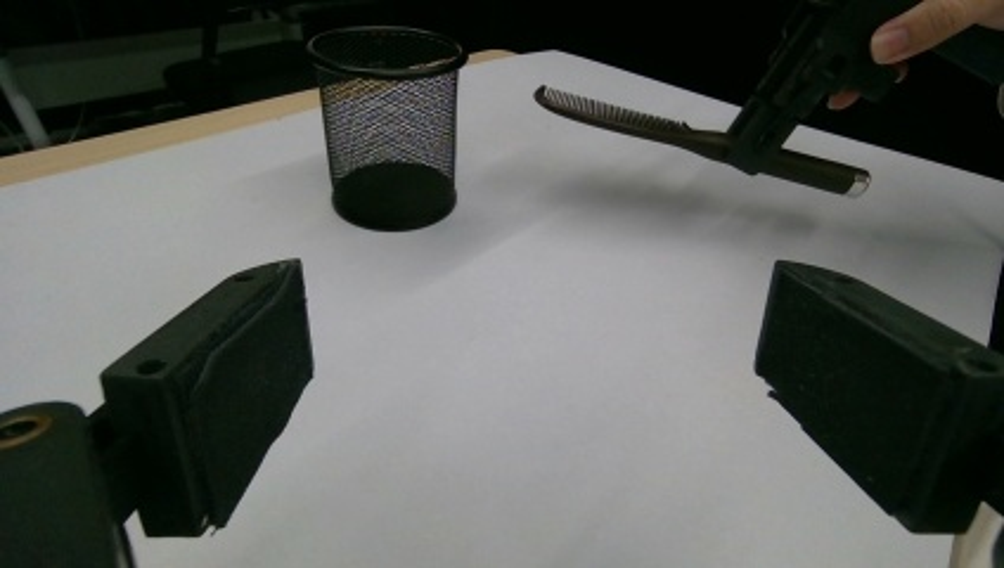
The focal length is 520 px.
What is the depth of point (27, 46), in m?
1.262
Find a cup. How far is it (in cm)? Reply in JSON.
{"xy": [370, 155], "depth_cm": 29.1}
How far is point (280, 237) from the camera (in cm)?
30.8
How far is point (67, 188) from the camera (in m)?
0.332
